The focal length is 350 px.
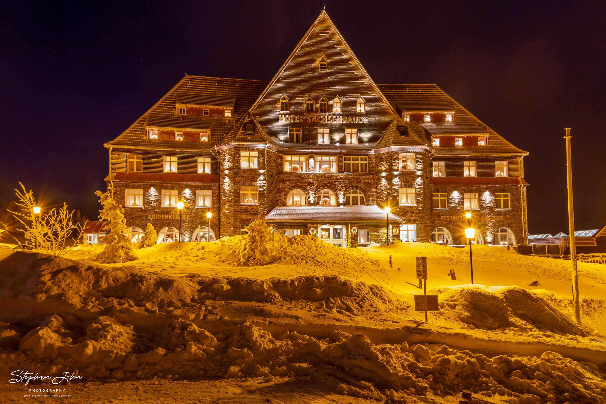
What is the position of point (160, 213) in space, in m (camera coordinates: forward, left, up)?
(32.72, 13.18, -1.03)

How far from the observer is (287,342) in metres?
7.99

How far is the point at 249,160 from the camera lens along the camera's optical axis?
101ft

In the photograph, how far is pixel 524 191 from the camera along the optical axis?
35.3 metres

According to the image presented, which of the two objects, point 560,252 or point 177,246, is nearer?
point 177,246

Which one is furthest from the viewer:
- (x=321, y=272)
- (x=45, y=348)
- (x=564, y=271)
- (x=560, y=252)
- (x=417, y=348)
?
(x=560, y=252)

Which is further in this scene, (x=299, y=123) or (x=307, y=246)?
(x=299, y=123)

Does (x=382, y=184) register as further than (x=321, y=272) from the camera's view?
Yes

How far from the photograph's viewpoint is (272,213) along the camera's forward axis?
3022 cm

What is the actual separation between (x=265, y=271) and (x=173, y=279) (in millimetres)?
7043

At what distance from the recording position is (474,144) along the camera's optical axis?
3631 centimetres

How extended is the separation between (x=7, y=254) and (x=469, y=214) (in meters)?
22.5

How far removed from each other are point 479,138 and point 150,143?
107 feet

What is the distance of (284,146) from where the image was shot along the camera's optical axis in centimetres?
3238

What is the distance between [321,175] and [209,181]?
10654mm

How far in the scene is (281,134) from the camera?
108 ft

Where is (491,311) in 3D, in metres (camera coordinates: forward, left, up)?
(11.39, -6.05, -3.52)

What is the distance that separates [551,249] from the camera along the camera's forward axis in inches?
1160

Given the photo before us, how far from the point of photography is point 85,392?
6074mm

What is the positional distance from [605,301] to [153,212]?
32.1 metres

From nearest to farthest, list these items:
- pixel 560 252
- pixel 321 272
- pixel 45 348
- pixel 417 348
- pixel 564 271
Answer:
pixel 45 348, pixel 417 348, pixel 321 272, pixel 564 271, pixel 560 252

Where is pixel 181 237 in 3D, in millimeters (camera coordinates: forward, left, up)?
(31031, 10661, -3100)

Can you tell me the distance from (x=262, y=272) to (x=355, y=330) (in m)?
8.29
